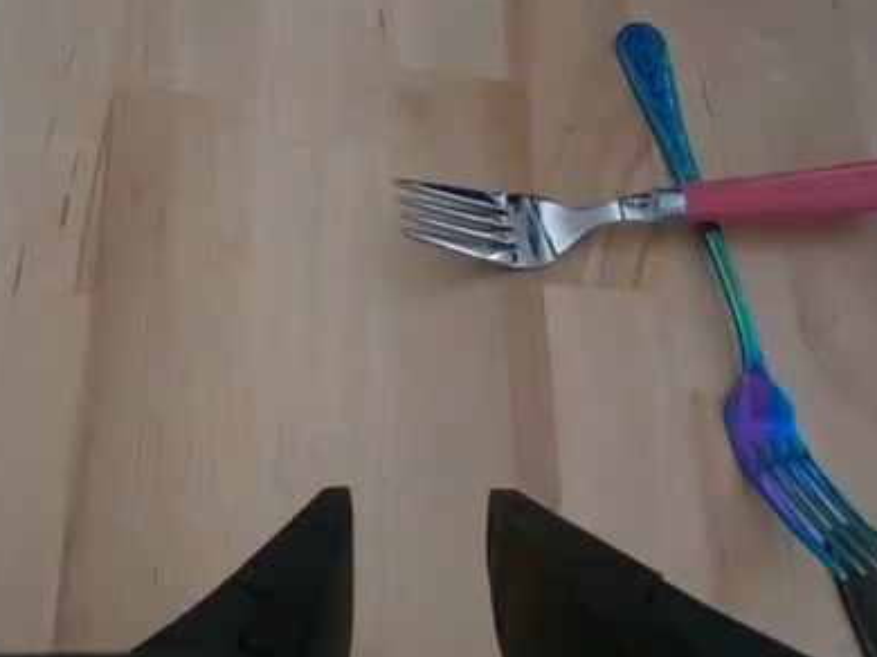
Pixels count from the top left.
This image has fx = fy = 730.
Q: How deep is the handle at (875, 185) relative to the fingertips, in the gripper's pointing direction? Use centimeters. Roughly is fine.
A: 16 cm along the approach axis.
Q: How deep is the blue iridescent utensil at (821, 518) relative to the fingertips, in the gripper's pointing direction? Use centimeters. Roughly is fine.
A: 10 cm along the approach axis.
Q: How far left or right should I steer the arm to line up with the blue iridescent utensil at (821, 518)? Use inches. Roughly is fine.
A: Just about 5 in to the right.
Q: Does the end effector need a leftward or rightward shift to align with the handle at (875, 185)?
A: The handle at (875, 185)? right.
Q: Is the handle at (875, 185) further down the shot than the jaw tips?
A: No.
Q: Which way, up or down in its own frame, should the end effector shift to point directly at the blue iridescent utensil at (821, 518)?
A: Go down.
